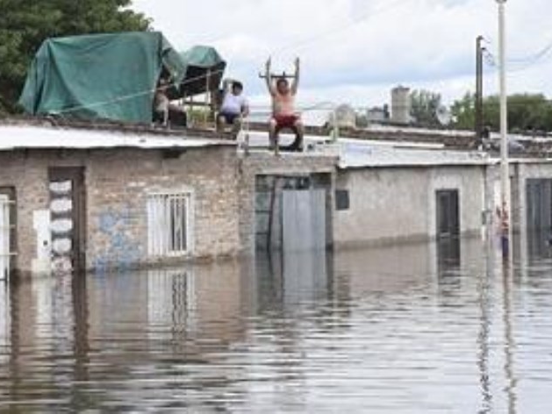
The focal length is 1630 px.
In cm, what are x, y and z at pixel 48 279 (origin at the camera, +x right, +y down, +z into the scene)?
(-469, 150, 3360)

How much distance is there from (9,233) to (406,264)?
30.0 feet

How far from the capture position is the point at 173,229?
1509 inches

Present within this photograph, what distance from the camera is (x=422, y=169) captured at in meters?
50.2

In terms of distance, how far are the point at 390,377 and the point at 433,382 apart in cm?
56

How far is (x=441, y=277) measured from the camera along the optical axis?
31618 mm

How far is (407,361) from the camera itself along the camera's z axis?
17.1 m

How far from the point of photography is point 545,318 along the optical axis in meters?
22.0

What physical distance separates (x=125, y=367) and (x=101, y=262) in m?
18.8

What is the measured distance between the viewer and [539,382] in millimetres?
15338

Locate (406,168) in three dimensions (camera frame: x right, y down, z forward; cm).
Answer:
(395, -115, 4909)

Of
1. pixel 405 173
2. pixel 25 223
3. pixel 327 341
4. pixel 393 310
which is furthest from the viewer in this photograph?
pixel 405 173

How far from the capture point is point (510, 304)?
24.5m

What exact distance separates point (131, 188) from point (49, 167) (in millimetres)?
2896

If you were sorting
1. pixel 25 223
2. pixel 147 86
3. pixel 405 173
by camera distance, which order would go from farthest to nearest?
pixel 405 173, pixel 147 86, pixel 25 223

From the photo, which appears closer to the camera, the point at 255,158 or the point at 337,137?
the point at 255,158

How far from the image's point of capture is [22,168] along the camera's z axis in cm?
3370

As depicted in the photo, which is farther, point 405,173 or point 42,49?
point 405,173

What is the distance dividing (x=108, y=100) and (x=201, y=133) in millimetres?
3274

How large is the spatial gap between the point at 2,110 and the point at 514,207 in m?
17.7

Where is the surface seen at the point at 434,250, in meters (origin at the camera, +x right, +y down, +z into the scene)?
(4.26, 1.17, 43.65)

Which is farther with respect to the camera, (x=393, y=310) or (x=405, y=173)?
(x=405, y=173)

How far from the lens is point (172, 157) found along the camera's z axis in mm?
38380
